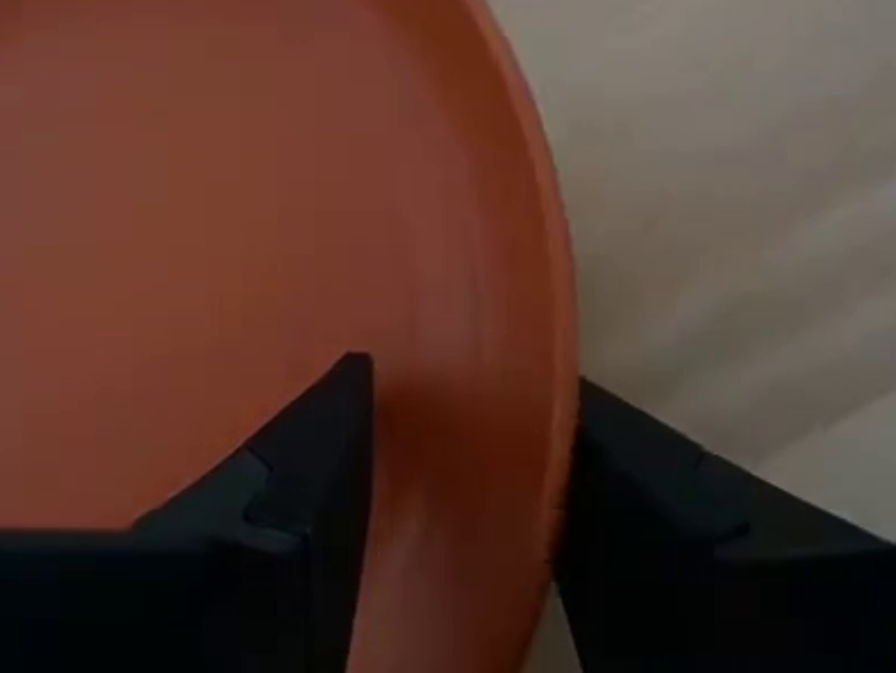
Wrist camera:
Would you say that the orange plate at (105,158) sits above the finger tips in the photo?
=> Yes.
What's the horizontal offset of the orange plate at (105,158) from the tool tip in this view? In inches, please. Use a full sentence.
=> The left-right offset of the orange plate at (105,158) with respect to the end effector is 2.5 in to the left.
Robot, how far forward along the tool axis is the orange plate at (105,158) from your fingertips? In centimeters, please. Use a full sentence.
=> Ignoring sideways offset, the orange plate at (105,158) is ahead of the fingertips along the tool axis by 3.6 cm.
